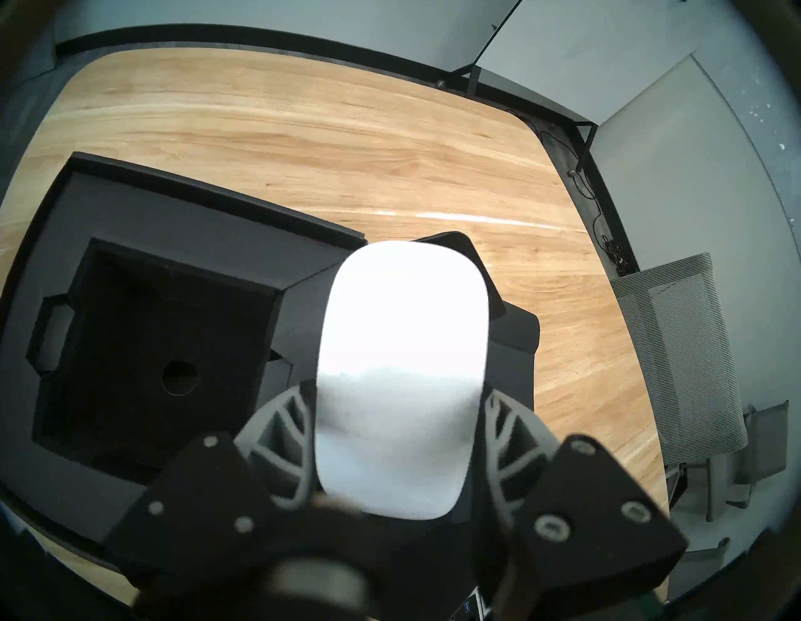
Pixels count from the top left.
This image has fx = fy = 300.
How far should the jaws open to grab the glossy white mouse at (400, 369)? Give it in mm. About 56 mm.
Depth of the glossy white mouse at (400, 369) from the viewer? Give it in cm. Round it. About 10 cm.
